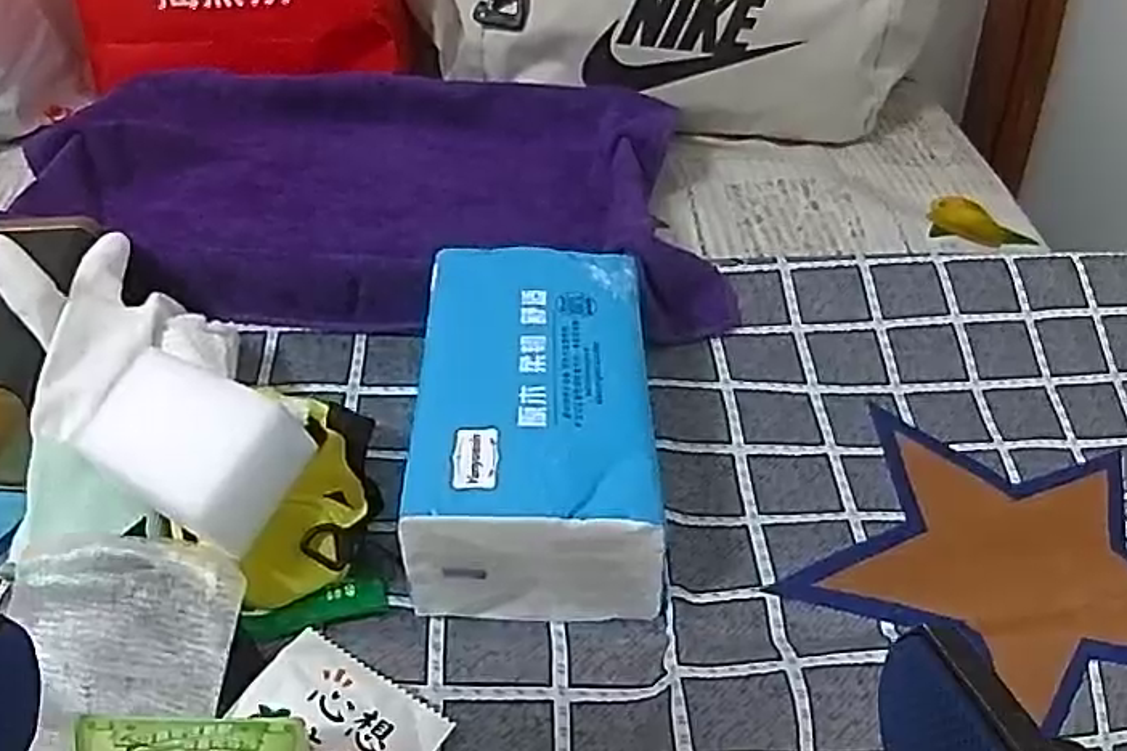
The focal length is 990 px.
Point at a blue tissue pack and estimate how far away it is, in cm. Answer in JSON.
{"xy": [540, 430], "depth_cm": 33.6}
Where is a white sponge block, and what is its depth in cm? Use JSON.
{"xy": [195, 450], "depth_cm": 32.1}
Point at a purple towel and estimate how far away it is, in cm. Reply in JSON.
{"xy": [363, 190], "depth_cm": 56.4}
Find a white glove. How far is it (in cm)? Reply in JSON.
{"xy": [82, 326], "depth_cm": 38.6}
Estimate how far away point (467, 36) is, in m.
0.609
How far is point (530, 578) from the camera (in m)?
0.328
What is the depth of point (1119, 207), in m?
0.629
